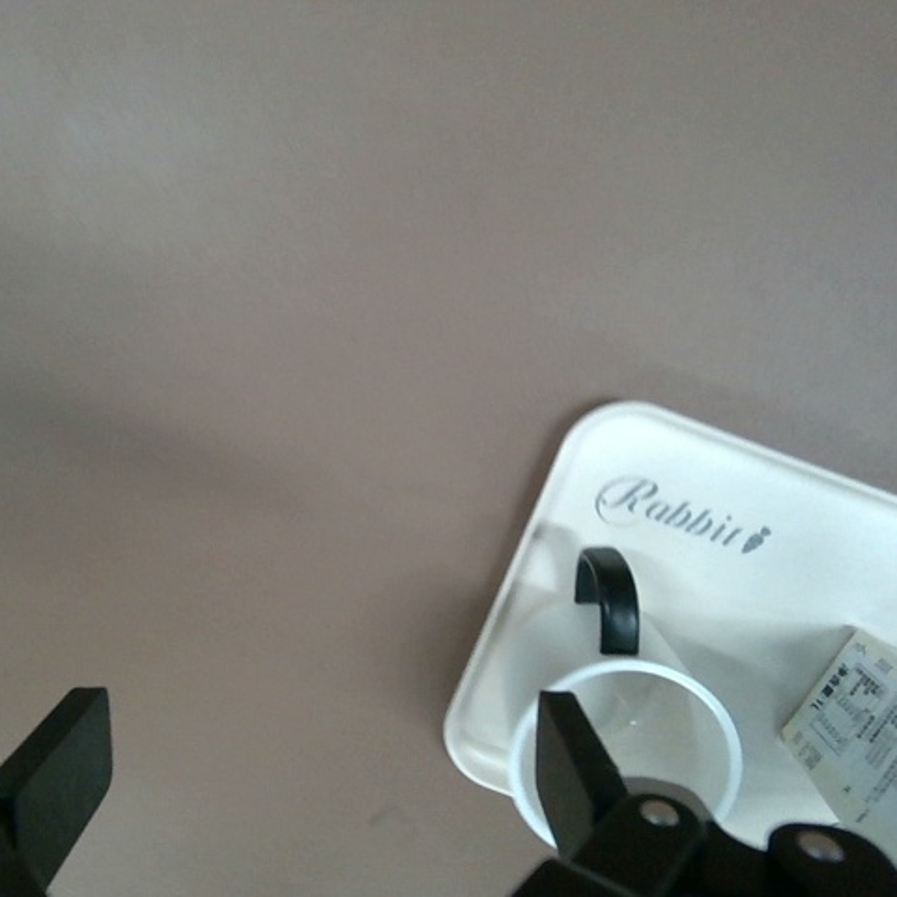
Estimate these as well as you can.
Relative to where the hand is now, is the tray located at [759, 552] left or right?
Looks like right.
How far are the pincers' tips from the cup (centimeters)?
Around 27.9 cm to the cup.
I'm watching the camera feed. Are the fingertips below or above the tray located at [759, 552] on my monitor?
The fingertips appear below the tray located at [759, 552] in the frame.
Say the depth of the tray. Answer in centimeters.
Looks like 36.3 cm.
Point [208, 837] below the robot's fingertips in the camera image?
Yes.
